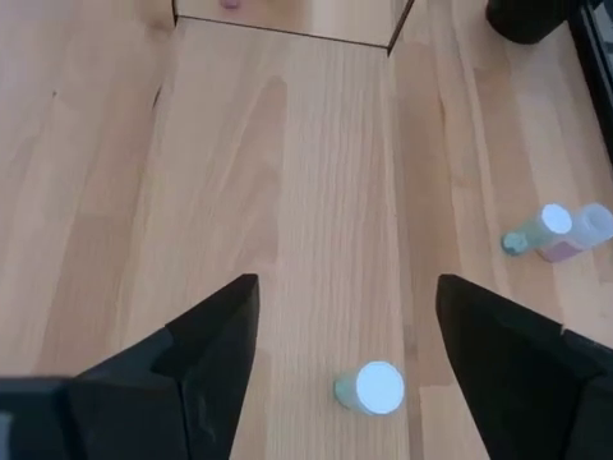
Sideways, where's the green-tinted medicine bottle at [365, 386] compared to the fingertips? Answer: 2.0 centimeters right.
If the end effector travels 3 centimeters straight along where it's pointed, does it stop short of the green-tinted medicine bottle at [365, 386]? Answer: Yes.
Operator here: in the gripper camera, should I jog up or down to aim at the green-tinted medicine bottle at [365, 386]? Answer: Down.
